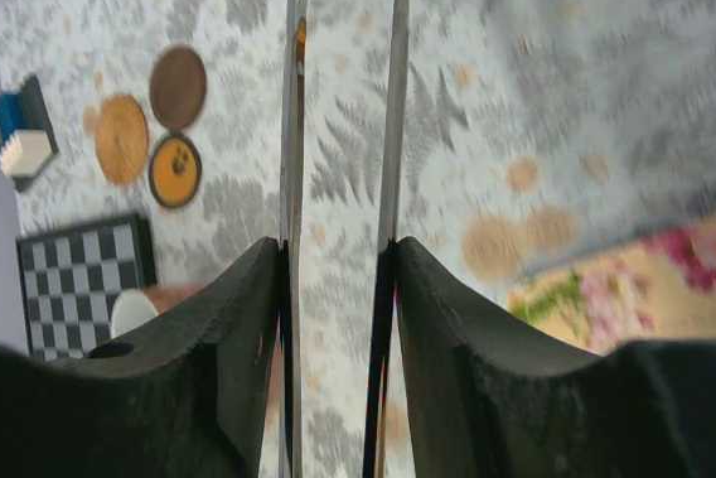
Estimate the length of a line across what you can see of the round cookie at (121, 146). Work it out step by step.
Physical size ~ 10.8 cm
Edges: (121, 93), (121, 186)
Size in pixels = 186 - 93 = 93 px
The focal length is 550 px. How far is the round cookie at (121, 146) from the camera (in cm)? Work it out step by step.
Distance from the camera = focal length * physical size / size in pixels = 550 * 10.8 / 93 = 63.9 cm
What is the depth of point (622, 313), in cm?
32.4
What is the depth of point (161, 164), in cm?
59.3
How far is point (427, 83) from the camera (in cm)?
40.0
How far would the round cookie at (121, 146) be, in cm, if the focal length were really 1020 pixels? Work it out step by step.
Distance from the camera = focal length * physical size / size in pixels = 1020 * 10.8 / 93 = 118.5 cm
